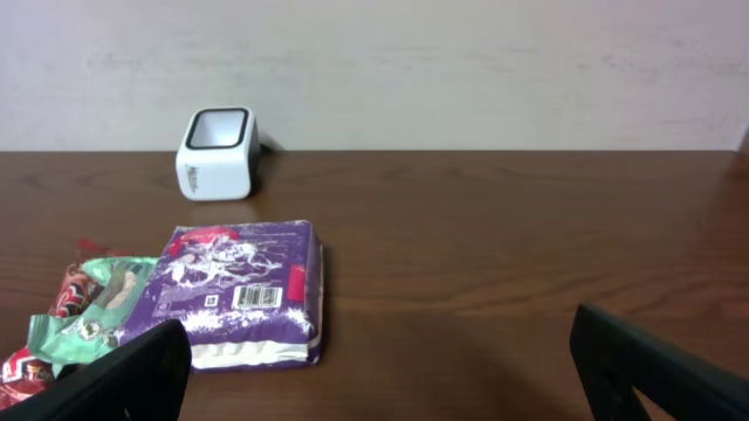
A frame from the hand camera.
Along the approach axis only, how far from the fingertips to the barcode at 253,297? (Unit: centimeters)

13.4 cm

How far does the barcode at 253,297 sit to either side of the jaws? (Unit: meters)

Left by 0.080 m

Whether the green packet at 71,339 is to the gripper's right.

No

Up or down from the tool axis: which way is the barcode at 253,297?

Down

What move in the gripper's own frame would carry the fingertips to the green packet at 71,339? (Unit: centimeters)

Left by 19.8 cm / down by 11.0 cm / forward by 11.6 cm

